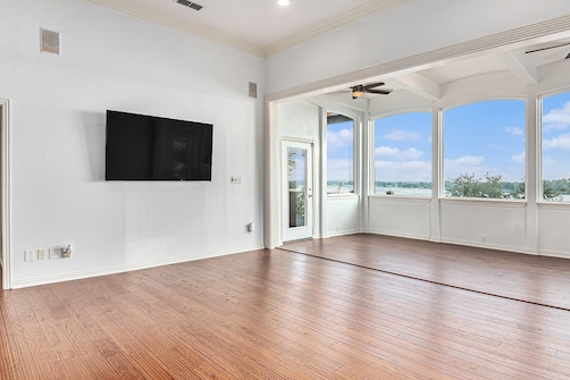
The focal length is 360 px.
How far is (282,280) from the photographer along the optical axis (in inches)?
179

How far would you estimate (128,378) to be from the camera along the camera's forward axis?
7.63 feet

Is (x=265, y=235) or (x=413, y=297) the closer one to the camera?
(x=413, y=297)

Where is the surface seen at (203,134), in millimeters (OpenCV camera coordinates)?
(-1283, -884, 5593)

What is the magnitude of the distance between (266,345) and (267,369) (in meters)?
0.34

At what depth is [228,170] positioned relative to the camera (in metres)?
6.06

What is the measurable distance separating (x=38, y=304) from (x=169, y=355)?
6.40ft

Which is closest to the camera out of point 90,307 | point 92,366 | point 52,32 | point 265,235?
point 92,366

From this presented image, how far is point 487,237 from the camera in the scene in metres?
6.81

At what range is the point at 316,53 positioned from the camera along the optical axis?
5483 millimetres

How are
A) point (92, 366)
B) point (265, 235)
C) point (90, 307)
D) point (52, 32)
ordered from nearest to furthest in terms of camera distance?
point (92, 366)
point (90, 307)
point (52, 32)
point (265, 235)

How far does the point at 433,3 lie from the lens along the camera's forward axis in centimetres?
406

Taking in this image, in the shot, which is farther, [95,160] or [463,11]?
[95,160]

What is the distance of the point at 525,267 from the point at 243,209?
4.47 meters

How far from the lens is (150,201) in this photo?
16.9 feet

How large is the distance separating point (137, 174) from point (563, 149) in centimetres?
687

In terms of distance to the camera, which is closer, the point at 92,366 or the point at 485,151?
the point at 92,366

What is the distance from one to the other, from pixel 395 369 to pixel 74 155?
428cm

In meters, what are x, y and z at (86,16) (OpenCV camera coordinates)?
(-2.54, -2.23, 4.47)

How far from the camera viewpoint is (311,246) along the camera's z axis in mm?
6887

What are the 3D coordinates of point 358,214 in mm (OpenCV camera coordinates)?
(1797, 603, 8754)

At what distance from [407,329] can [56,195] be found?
4179 mm

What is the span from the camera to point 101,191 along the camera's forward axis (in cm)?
469
